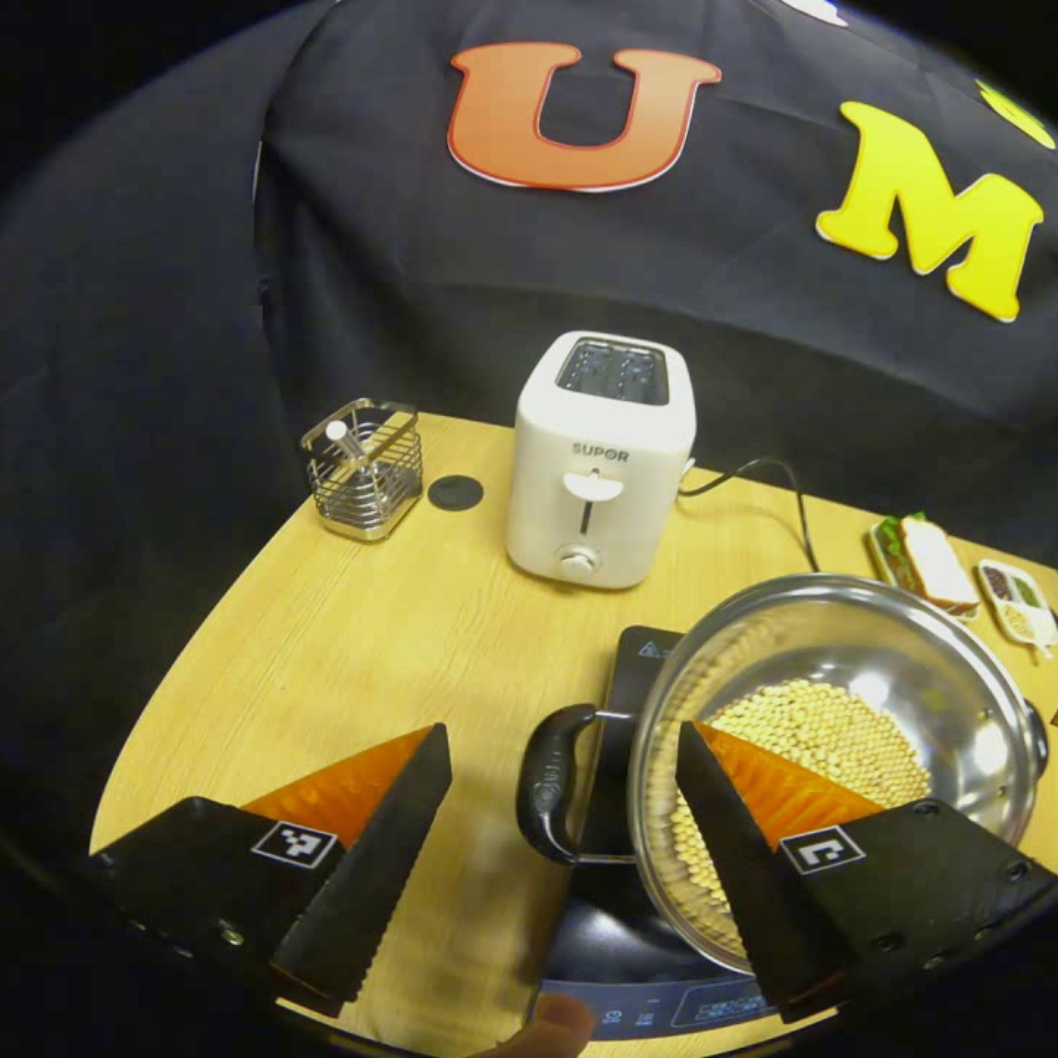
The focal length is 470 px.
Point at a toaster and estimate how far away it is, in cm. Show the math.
Position in the image: (604, 454)
Opposite edges: (514, 447), (682, 475)
Size in pixels = √((682 - 514)² + (475 - 447)²) = 170 px
True size ≈ 10.7 cm
Distance from the camera = focal length · true size / size in pixels = 470 · 10.7 / 170 = 29.6 cm
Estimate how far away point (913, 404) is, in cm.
48.0
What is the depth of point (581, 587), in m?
0.359
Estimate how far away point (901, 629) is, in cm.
23.4
